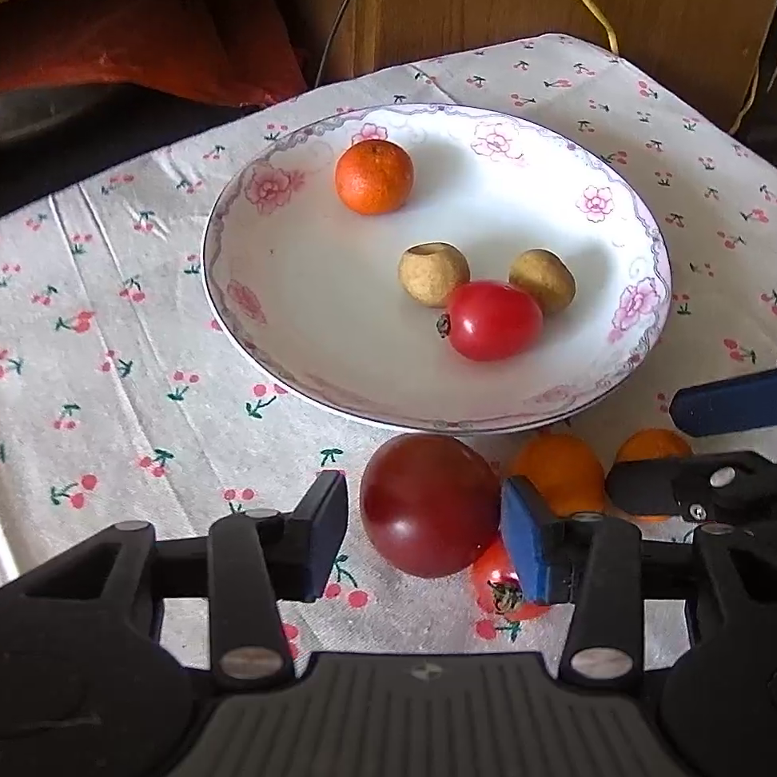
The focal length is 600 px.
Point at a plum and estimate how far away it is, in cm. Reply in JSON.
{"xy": [428, 505], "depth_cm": 13.7}
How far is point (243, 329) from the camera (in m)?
0.186
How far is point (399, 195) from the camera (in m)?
0.248
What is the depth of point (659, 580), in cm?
8.9
